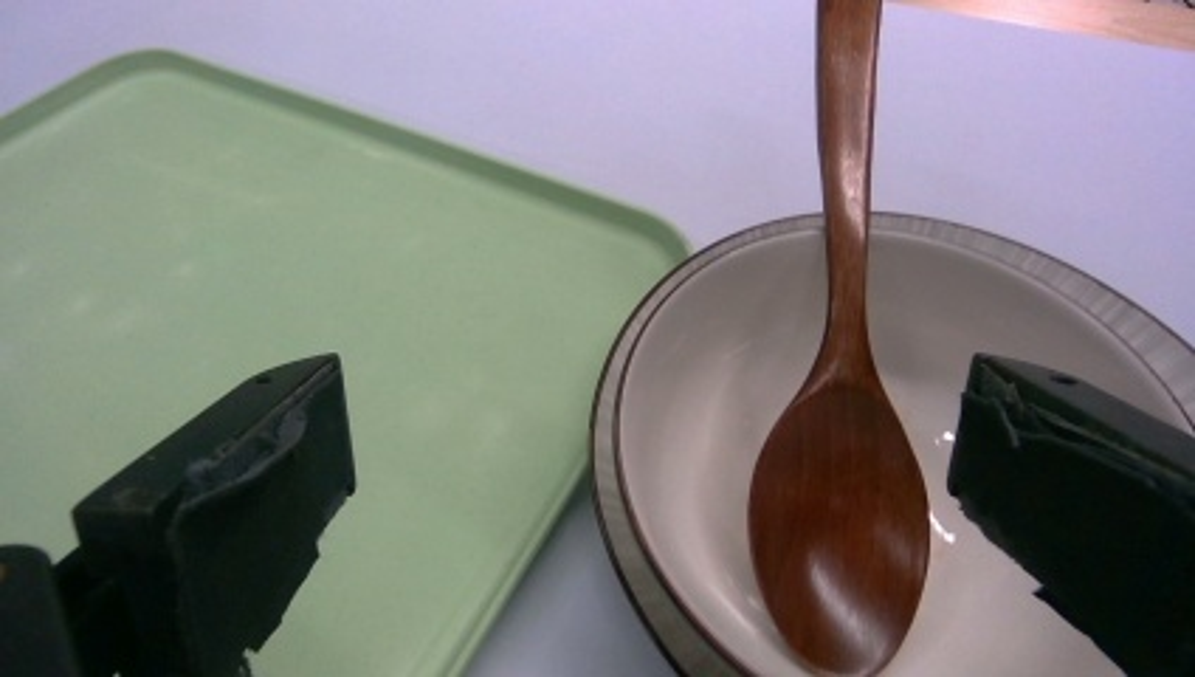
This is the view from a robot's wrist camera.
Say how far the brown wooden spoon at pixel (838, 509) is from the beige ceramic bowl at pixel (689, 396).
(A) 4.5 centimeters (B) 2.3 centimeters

A

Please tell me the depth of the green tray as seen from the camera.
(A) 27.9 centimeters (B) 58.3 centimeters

A

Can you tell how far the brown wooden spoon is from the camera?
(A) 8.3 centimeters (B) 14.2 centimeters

B

